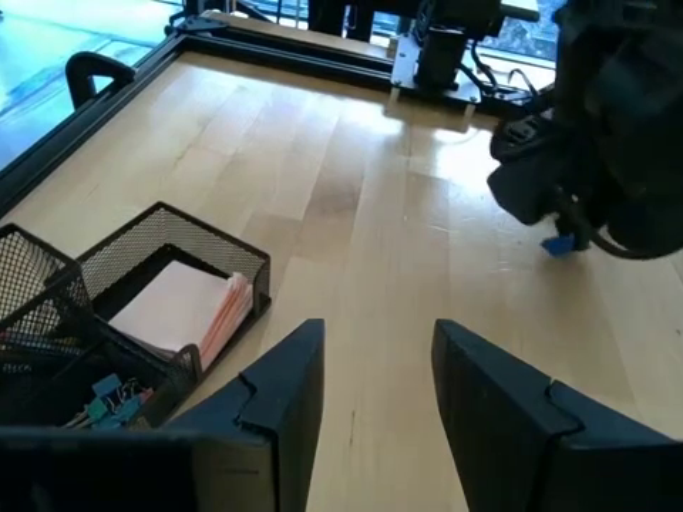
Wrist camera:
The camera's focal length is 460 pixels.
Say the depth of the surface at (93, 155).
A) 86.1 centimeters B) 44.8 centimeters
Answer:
B
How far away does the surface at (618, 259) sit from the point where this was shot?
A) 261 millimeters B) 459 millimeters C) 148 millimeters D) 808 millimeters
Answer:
B
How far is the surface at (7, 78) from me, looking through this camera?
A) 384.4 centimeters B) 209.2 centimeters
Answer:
B
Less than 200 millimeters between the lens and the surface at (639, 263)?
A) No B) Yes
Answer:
A
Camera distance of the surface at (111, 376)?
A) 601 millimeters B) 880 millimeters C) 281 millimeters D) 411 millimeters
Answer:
C
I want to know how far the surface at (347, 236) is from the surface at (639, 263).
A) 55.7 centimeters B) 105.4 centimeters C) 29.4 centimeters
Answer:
C
